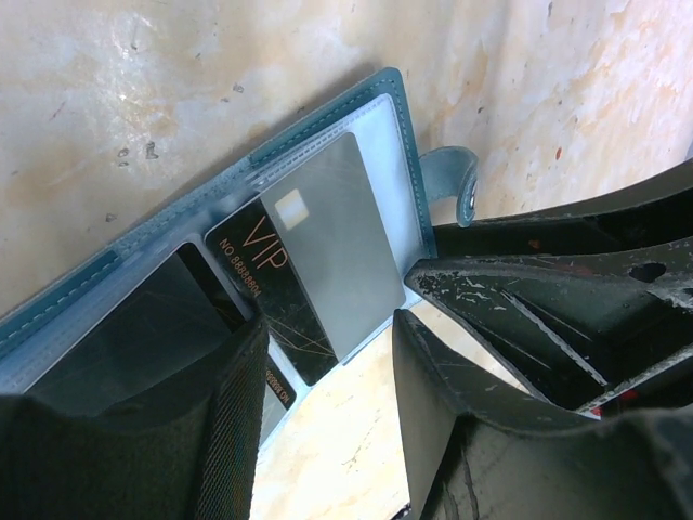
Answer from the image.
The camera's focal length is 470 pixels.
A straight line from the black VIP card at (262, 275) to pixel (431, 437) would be 8 cm long.
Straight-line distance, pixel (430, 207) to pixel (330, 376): 9 cm.
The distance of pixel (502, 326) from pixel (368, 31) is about 11 cm.
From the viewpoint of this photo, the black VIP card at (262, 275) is 14 cm away.
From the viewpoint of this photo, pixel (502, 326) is 18 cm away.
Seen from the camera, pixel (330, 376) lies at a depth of 20 cm.
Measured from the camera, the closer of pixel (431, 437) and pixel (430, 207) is pixel (431, 437).
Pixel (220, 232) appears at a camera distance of 13 cm.
